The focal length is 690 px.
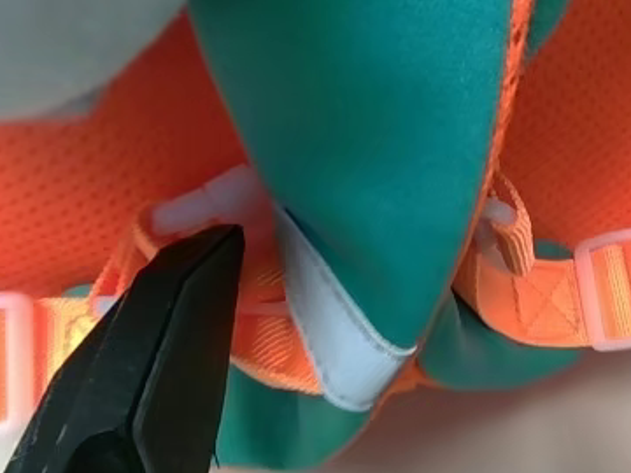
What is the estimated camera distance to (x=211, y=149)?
0.446ft

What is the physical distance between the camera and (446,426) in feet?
0.72

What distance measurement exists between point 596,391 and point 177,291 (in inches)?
7.11

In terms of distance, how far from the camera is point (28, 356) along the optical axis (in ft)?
0.51

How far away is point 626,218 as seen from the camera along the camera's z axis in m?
0.17

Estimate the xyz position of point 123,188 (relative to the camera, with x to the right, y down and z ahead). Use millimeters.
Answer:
(-38, -10, 140)

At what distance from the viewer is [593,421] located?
0.22m

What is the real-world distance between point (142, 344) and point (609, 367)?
19.5 centimetres

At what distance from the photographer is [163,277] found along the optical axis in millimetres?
101

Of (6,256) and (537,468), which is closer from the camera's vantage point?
(6,256)

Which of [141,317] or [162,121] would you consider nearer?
[141,317]

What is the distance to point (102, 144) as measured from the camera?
133 mm

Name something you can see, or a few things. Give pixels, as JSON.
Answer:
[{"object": "teal-orange backpack", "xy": [365, 55]}]

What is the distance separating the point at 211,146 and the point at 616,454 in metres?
0.17

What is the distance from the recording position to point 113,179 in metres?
0.14

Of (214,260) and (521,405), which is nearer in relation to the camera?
(214,260)

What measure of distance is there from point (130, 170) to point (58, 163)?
13mm

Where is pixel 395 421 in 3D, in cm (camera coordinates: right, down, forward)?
(2.6, 5.9, 22.1)
